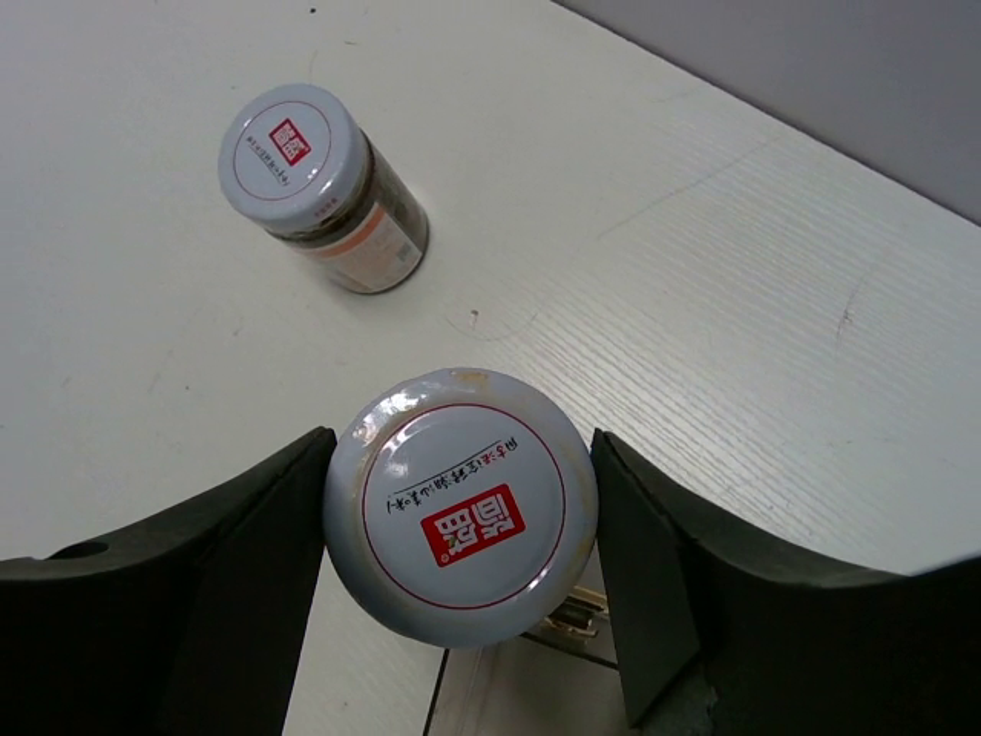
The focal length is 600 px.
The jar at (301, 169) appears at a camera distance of 9.3 inches.
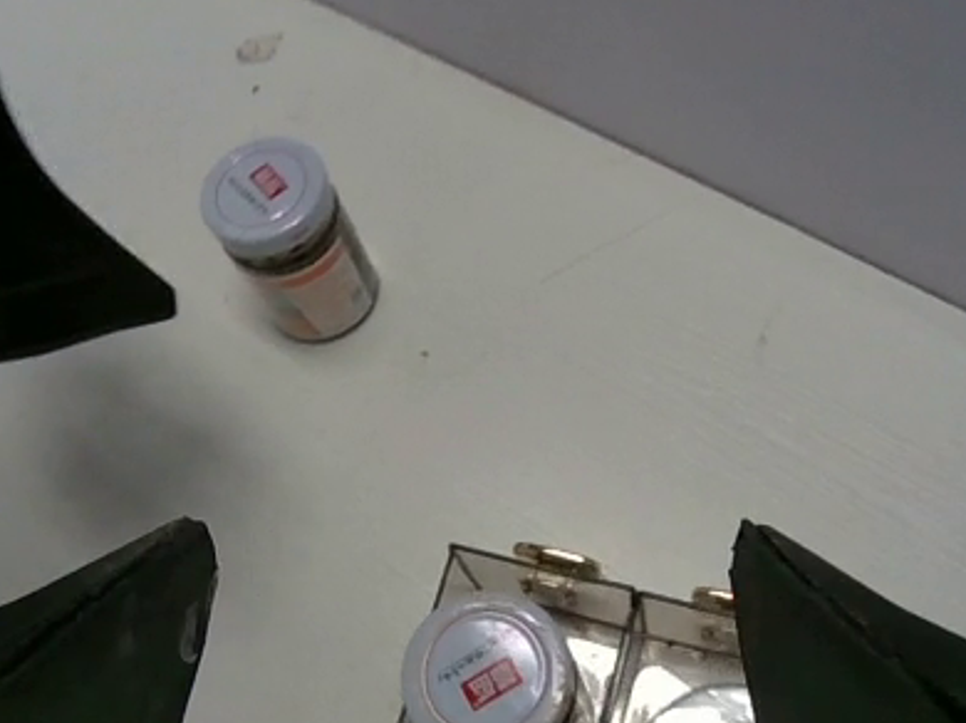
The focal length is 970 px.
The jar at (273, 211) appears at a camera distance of 17.6 inches.
